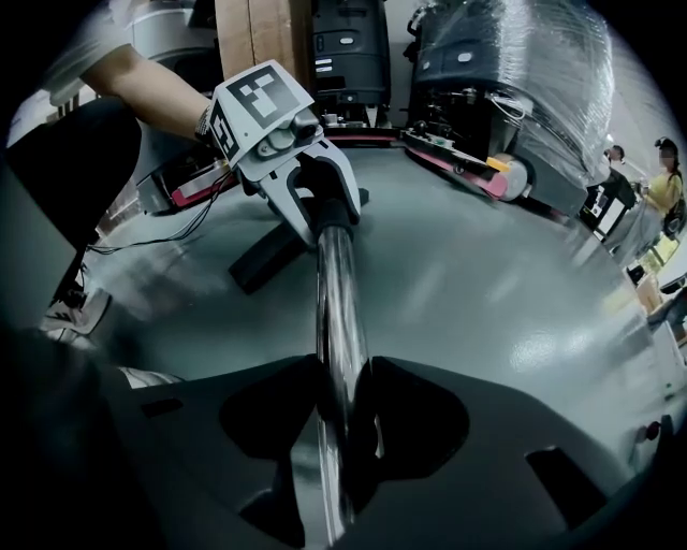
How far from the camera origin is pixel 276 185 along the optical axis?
0.145 meters

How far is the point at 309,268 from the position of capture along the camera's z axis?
0.197 meters

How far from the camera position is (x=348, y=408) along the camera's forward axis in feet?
0.242

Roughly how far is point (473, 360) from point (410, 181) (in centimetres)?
43.5

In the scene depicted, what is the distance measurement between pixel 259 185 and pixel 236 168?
34 mm

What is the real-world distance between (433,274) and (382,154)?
0.680 meters

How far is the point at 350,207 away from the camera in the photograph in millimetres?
194

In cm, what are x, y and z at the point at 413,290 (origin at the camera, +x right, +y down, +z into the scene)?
(7.7, 1.5, 17.4)

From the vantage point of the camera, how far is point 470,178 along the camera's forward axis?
323 millimetres

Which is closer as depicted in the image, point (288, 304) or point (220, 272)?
point (288, 304)

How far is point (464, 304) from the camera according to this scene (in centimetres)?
16.1

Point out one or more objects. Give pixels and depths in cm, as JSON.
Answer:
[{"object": "chrome wand", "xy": [334, 289], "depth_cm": 11.5}, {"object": "nozzle", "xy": [264, 259], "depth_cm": 17.9}]

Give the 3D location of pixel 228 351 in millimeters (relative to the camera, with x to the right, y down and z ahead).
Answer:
(-117, 74, 132)

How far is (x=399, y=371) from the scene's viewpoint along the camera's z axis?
2.84 inches

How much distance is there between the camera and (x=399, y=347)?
5.38 inches

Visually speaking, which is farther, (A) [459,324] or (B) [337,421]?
(A) [459,324]

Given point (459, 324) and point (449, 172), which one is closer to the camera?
point (459, 324)

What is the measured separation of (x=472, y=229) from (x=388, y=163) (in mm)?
399
